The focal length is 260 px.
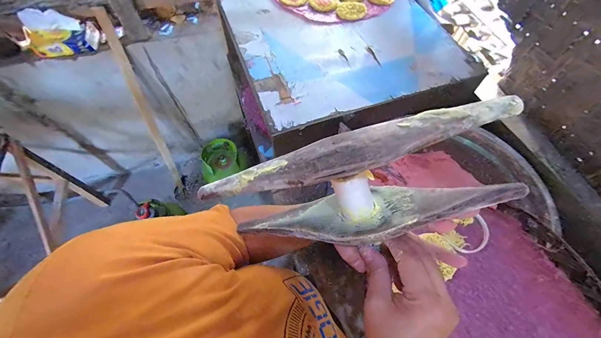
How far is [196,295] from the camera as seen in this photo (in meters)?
0.215

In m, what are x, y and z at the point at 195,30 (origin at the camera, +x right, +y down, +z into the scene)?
(-0.405, -0.534, 0.996)

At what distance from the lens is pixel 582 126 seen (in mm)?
610

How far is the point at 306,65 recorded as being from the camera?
597 millimetres

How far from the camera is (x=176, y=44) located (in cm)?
99.7

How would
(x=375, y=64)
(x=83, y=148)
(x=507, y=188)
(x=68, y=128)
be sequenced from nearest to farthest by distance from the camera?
(x=507, y=188) < (x=375, y=64) < (x=68, y=128) < (x=83, y=148)

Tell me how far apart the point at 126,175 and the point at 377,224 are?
1739 millimetres

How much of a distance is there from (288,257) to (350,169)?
0.472 metres

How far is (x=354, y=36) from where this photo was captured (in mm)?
649

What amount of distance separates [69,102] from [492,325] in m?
1.522

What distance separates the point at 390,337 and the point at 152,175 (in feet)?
5.671

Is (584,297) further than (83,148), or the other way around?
(83,148)

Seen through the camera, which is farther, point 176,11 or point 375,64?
point 176,11

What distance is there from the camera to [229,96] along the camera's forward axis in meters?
1.265

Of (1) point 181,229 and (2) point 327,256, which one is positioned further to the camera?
(2) point 327,256

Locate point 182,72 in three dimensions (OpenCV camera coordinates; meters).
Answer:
(-0.499, -0.407, 1.092)

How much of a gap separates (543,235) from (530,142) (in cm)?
36.1

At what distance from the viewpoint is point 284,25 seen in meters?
0.671

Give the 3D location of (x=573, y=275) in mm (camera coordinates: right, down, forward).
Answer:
(467, 182, 442)

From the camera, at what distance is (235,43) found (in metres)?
0.641

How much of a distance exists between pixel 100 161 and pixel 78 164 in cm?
9.8

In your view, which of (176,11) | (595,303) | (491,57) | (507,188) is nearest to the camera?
(507,188)

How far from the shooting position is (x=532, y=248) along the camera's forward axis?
0.472 metres
